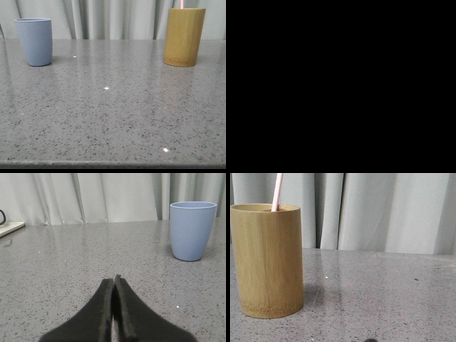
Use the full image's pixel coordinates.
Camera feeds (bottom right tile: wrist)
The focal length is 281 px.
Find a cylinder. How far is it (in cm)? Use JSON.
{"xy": [267, 260], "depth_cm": 31.7}
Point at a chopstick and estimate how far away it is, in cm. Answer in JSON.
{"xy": [279, 182], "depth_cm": 34.8}
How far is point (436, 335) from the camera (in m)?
0.332
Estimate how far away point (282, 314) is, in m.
0.349
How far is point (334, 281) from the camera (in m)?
0.480
